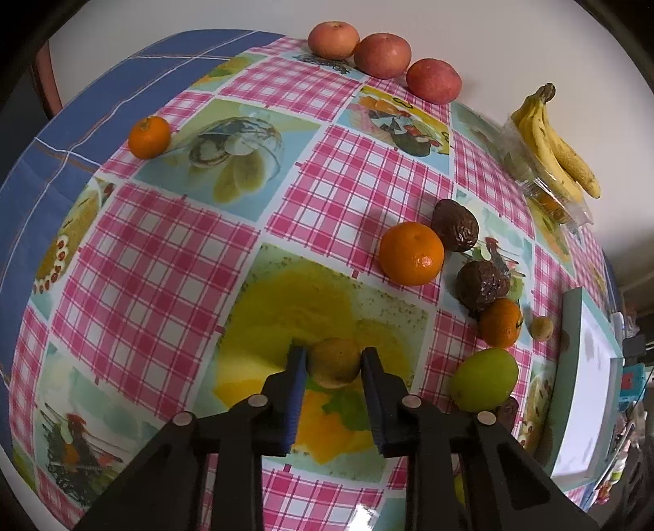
Question: Compute the norm of the vector from the spot at (475, 166) to the spot at (516, 313).
A: 6.9 inches
B: 2.4 inches
C: 4.1 inches
D: 11.6 inches
Answer: A

Question: what is distance between the spot at (475, 265) and the spot at (375, 315)
A: 4.6 inches
B: 3.0 inches
Answer: B

Question: So how far away from us is the spot at (331, 155) in this picture?
A: 14.3 inches
B: 4.8 inches
C: 6.9 inches
D: 9.9 inches
Answer: C

Question: How far away does the spot at (351, 386) sit from the point where this was shot?
A: 5.1 inches
B: 17.3 inches
C: 9.4 inches
D: 31.8 inches
Answer: A

Question: Give the depth of the spot at (475, 265) relative to the camera.
A: 1.3 inches
B: 5.7 inches
C: 11.9 inches
D: 2.8 inches
Answer: B

